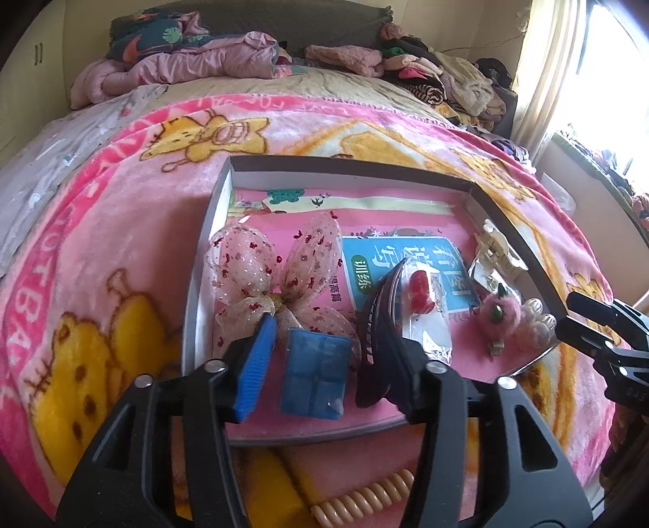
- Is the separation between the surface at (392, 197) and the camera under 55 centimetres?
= yes
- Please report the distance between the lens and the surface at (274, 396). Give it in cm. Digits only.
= 11.9
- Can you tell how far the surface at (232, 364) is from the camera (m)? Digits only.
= 0.080
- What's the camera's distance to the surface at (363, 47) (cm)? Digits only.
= 128.9
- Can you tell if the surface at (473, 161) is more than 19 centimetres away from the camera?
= yes
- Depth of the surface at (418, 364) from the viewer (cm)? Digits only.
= 7.8
